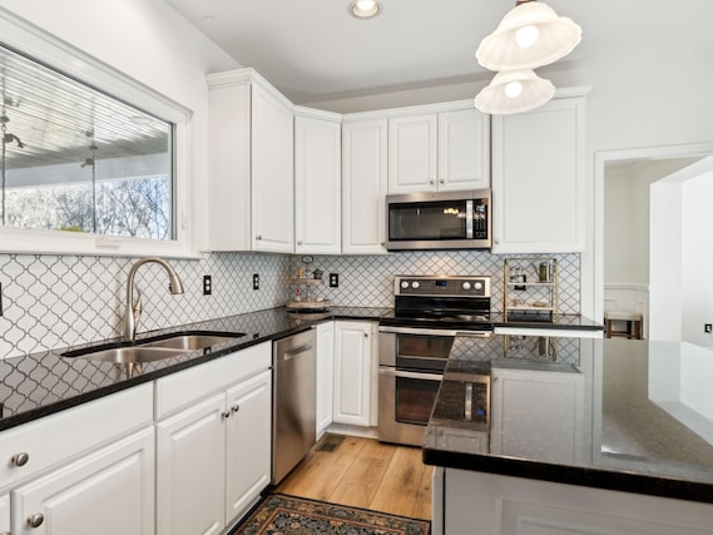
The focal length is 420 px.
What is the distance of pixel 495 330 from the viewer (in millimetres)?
2780

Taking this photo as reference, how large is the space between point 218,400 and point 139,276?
0.80 metres

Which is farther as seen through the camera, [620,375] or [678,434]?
[620,375]

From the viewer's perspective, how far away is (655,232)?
5272 millimetres

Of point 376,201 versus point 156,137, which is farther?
point 376,201

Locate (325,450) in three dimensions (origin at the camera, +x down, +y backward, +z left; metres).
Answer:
(1.25, -2.85, 0.22)

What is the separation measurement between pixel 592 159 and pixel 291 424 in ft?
9.17

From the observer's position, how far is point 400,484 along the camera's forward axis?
241 centimetres

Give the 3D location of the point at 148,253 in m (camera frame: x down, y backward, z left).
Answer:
(-0.07, -2.12, 1.08)

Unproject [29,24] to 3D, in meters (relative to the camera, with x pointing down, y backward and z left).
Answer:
(-0.93, -1.56, 1.26)

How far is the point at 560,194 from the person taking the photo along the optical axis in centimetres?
287

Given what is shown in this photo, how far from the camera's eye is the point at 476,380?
112 cm

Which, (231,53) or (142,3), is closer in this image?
(142,3)

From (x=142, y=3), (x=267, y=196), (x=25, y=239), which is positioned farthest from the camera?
(x=267, y=196)

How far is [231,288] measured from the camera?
283 cm

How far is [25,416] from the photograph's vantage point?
96 centimetres

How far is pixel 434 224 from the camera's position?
3.04m

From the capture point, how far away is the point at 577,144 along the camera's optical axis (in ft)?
9.32

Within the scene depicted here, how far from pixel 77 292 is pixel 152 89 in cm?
112

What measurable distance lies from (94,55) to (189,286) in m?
1.23

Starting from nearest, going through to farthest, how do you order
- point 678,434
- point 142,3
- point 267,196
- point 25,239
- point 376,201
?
point 678,434, point 25,239, point 142,3, point 267,196, point 376,201

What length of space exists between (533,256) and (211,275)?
2.33 meters

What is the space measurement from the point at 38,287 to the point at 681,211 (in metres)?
6.37
